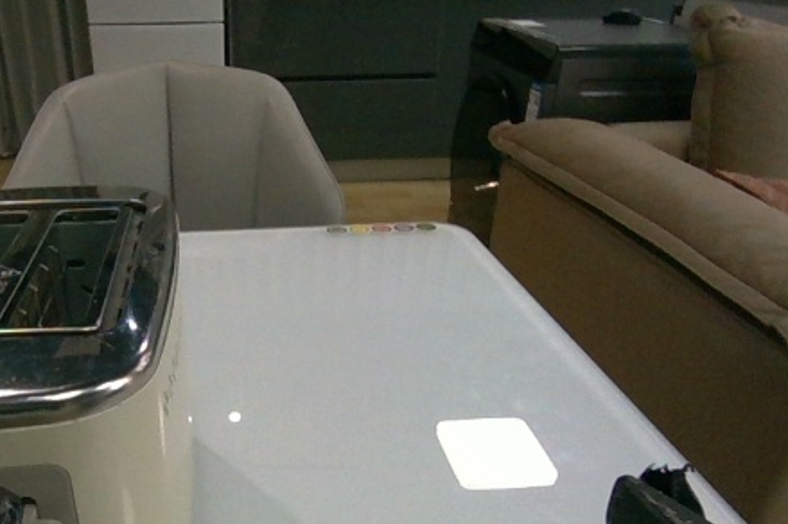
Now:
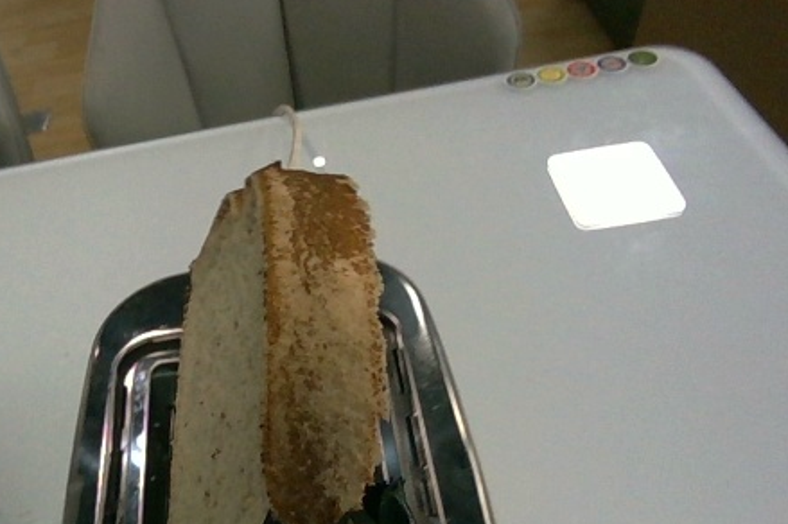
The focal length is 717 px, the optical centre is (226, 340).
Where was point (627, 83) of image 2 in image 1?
[412, 238]
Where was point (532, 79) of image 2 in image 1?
[345, 230]
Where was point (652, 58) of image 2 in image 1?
[432, 227]
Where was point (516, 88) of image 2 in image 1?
[332, 234]
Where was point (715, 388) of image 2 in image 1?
[438, 398]
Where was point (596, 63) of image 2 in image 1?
[393, 226]
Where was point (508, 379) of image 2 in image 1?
[283, 385]
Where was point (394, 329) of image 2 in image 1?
[145, 210]
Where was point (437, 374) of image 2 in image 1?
[164, 223]
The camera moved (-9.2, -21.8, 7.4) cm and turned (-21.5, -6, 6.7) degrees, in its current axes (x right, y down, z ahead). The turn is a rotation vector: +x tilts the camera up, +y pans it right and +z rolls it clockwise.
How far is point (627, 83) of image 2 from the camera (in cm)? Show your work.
Same point in image 1: (412, 238)
Lens distortion: small
With the camera's turn undone = (412, 238) rotated by (21.5, 6, -6.7) degrees = (496, -109)
Parallax in y = -109 − 83 = -192 px
Pixels from centre = -109 − 340 = -449 px
Depth = (focal length × move down − pixels from centre × move ahead) / parallax = (717 × (-21.8) − (-449) × 7.4) / (-192) = (-15630.6 − (-3322.6)) / (-192) = -12308 / (-192) = 64.1 cm
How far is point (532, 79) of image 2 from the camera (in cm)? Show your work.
Same point in image 1: (345, 230)
Lens distortion: small
With the camera's turn undone = (345, 230) rotated by (21.5, 6, -6.7) degrees = (415, -106)
Parallax in y = -106 − 79 = -185 px
Pixels from centre = -106 − 340 = -446 px
Depth = (focal length × move down − pixels from centre × move ahead) / parallax = (717 × (-21.8) − (-446) × 7.4) / (-185) = (-15630.6 − (-3300.4)) / (-185) = -12330.2 / (-185) = 66.6 cm
